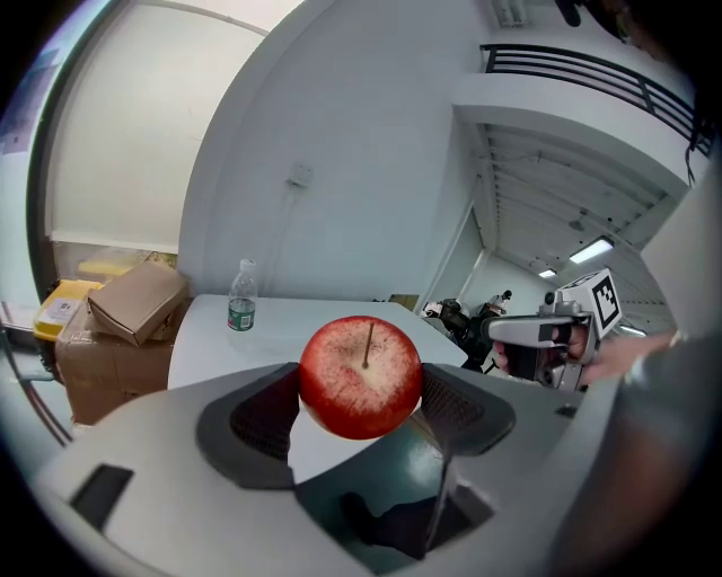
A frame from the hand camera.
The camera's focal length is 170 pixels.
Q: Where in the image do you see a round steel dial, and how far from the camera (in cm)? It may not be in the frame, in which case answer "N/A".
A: N/A
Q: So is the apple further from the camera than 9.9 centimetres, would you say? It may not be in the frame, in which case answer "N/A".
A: no
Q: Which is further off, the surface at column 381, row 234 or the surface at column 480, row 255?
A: the surface at column 480, row 255
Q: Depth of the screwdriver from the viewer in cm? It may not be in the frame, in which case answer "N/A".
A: N/A
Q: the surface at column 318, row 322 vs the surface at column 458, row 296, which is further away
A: the surface at column 458, row 296
